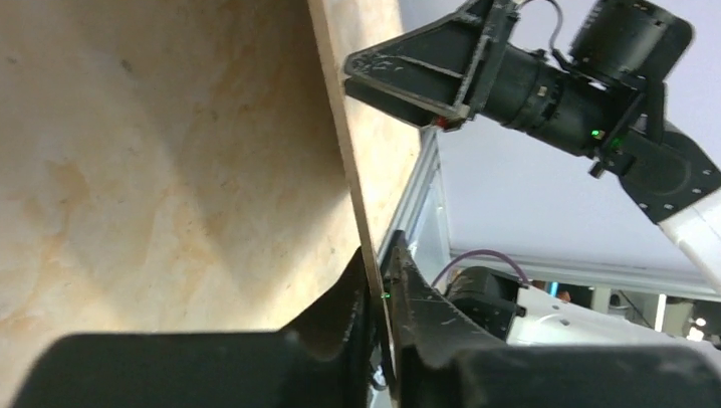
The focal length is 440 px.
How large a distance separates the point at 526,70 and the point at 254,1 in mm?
196

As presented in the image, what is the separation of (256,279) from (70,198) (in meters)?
0.13

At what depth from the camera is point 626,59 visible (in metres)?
0.30

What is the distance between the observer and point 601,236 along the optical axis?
71.7cm

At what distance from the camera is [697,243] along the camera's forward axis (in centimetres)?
31.7

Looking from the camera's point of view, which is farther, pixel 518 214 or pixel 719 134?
pixel 518 214

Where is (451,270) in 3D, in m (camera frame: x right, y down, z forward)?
(0.180, 0.131, 0.845)

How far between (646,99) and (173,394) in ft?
1.19

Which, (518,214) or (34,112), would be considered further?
(518,214)

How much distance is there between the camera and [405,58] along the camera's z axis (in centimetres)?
28.7

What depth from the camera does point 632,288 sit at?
730 millimetres

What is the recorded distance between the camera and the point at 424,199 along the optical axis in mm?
646

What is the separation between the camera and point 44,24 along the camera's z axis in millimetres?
162

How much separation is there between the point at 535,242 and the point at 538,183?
13.9cm

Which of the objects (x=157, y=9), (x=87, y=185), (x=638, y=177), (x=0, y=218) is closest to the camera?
(x=0, y=218)

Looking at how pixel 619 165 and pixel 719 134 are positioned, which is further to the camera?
pixel 719 134

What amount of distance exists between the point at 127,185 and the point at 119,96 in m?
0.04

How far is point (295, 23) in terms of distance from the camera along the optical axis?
0.31m

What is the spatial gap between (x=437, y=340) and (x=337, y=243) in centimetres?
32.7

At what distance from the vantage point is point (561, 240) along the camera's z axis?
75.1 cm

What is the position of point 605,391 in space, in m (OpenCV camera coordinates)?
(0.018, 0.013, 0.030)

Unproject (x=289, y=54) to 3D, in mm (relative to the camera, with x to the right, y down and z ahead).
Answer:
(-49, -105, 307)

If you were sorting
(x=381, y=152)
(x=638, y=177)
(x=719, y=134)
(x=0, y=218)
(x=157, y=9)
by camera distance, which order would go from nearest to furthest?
(x=0, y=218), (x=157, y=9), (x=638, y=177), (x=381, y=152), (x=719, y=134)
